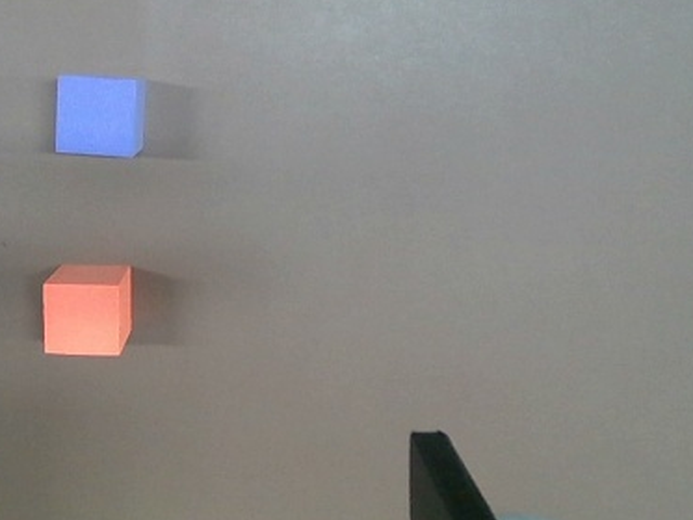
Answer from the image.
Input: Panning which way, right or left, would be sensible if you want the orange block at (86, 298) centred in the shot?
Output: Left
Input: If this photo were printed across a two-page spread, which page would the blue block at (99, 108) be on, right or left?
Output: Left
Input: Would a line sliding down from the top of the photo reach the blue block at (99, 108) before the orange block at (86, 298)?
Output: Yes
